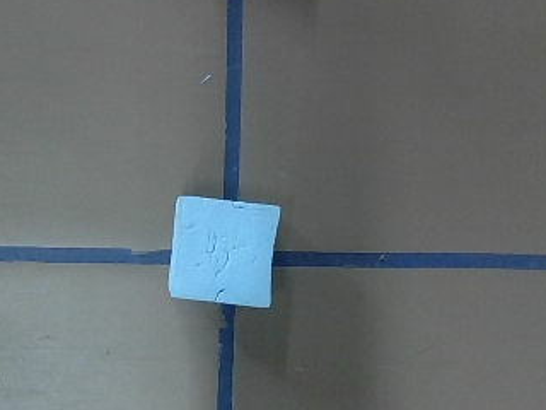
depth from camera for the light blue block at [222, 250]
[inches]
18.4
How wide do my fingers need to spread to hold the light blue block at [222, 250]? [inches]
2.3
